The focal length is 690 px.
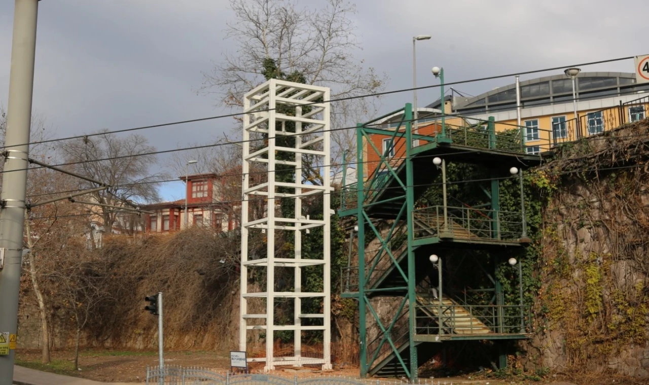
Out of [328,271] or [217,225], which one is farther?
[217,225]

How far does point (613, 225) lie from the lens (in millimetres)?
18844

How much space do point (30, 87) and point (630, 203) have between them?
49.2 ft

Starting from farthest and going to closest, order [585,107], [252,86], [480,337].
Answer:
[585,107] → [252,86] → [480,337]

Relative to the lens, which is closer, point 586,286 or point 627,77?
point 586,286

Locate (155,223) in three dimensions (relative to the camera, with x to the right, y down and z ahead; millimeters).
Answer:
(-17589, 3244, 71625)

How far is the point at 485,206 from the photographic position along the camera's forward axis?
22328 mm

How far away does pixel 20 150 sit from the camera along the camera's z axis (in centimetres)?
1215

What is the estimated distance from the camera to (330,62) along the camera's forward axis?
119 feet

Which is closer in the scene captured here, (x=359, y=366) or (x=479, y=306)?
(x=479, y=306)

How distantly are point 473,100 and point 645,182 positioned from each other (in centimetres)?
3973

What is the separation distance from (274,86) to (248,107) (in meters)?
1.76

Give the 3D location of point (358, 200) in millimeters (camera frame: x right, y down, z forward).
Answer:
(1112, 276, 22703)

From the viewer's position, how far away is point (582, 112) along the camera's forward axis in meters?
47.5

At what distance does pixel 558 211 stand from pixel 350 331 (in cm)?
1027

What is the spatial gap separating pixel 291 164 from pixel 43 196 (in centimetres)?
1430

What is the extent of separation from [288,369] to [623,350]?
11.0m

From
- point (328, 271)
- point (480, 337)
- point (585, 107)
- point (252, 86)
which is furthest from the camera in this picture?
point (585, 107)

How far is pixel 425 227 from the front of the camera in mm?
20344

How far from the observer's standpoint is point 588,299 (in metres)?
19.0

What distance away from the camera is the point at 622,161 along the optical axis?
737 inches

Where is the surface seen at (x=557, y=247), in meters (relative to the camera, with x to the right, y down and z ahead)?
(6.83, 1.61, 20.19)

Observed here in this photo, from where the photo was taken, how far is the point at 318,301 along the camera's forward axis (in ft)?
90.1
